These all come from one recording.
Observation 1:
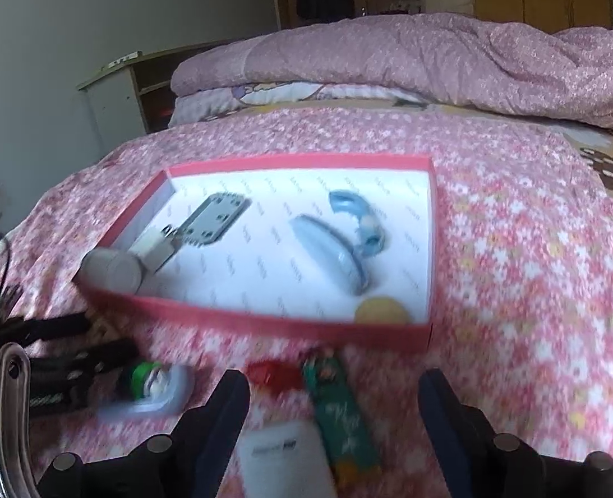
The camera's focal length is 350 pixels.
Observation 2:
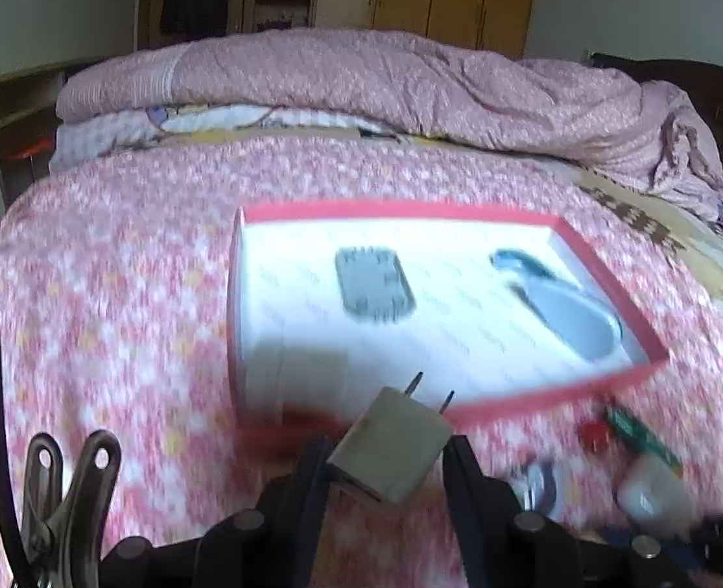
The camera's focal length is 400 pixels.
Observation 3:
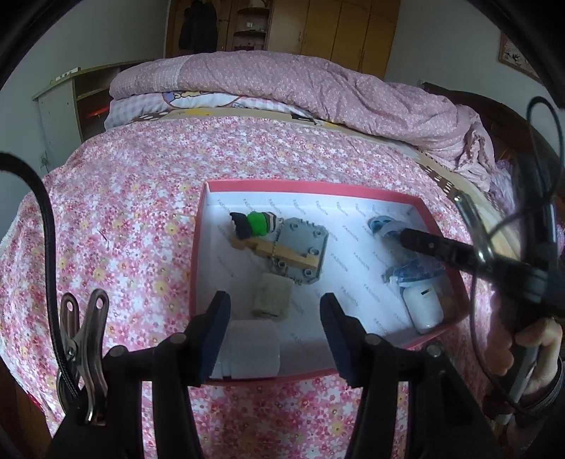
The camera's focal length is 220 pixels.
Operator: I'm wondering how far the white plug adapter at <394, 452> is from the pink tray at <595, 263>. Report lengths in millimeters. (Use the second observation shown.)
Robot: 281 millimeters
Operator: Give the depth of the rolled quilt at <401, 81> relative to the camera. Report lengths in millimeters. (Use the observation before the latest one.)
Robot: 748 millimeters
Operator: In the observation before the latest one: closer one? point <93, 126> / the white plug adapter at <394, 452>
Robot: the white plug adapter at <394, 452>
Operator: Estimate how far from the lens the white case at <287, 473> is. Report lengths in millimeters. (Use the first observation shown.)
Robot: 132 millimeters
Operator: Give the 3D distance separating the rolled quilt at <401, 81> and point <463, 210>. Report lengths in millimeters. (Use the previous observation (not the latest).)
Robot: 573 millimeters
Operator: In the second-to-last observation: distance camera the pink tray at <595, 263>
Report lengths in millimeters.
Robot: 295 millimeters
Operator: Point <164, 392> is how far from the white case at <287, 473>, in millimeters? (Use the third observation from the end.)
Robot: 90 millimeters
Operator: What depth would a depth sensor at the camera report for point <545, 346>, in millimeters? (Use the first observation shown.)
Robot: 156 millimeters
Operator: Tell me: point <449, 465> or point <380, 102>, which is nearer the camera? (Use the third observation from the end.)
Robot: point <449, 465>
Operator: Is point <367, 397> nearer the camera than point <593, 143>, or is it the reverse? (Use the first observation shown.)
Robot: point <367, 397>
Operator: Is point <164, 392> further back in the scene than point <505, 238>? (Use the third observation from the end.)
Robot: nope
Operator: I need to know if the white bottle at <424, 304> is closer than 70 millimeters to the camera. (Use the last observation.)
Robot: nope
